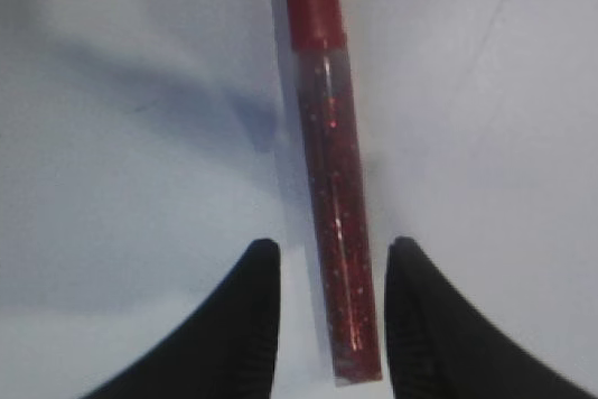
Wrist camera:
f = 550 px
required TCP move to reach the red glue at column 327, row 139 (cm):
left: 0.2, up: 2.2 and forward: 2.6
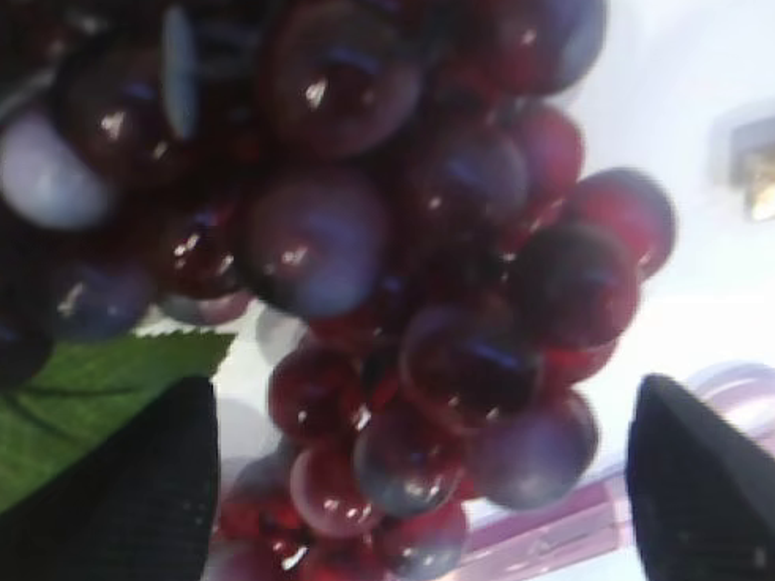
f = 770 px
required TCP move to reach the grape at column 378, row 236 (cm):
left: 0.6, up: 4.0 and back: 1.9
